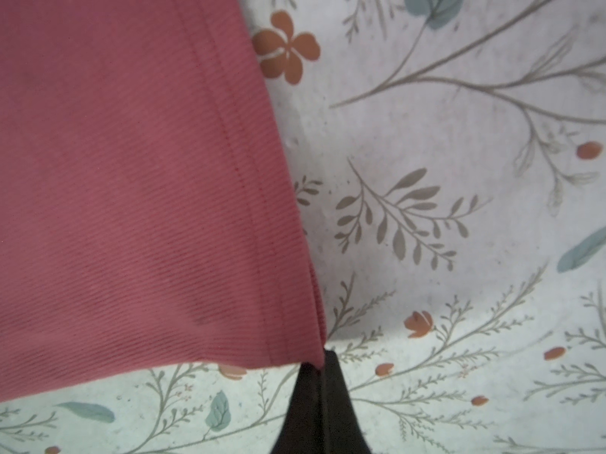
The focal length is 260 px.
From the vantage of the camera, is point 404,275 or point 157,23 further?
point 404,275

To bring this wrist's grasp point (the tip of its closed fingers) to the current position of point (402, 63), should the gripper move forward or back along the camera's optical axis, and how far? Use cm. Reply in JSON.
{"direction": "back", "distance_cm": 2.1}

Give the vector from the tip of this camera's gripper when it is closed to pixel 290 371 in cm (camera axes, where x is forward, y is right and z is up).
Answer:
(1.8, -1.1, -1.1)

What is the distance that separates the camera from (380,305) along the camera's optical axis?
0.101 m

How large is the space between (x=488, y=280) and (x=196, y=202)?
11.2 centimetres

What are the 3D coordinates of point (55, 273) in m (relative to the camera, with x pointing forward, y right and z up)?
(0.101, -0.091, -0.016)

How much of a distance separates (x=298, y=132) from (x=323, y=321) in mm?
67

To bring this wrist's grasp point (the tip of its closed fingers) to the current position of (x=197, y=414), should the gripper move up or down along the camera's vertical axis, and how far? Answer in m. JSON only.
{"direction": "down", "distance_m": 0.034}

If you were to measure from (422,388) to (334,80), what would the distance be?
124mm

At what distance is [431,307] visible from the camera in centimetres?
9.9

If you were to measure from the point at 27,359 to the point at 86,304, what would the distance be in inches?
1.57

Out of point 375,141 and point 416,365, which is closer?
point 375,141

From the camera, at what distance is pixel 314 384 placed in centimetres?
7.5

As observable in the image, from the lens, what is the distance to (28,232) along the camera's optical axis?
96 mm

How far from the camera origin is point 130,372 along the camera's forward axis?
4.70 inches

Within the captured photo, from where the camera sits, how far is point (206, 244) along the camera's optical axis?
95 mm

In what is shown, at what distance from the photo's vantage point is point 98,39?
0.251 feet

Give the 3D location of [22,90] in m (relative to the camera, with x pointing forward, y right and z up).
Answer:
(0.082, -0.084, 0.039)

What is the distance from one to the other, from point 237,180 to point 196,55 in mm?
36

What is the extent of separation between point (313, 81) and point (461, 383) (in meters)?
0.130

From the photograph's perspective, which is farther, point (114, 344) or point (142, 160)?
point (114, 344)

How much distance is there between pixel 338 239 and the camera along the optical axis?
0.307 ft

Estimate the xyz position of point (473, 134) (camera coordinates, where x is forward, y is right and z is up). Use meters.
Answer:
(0.079, 0.056, 0.028)

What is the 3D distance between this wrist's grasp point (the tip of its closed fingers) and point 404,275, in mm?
45

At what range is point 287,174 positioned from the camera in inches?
3.30
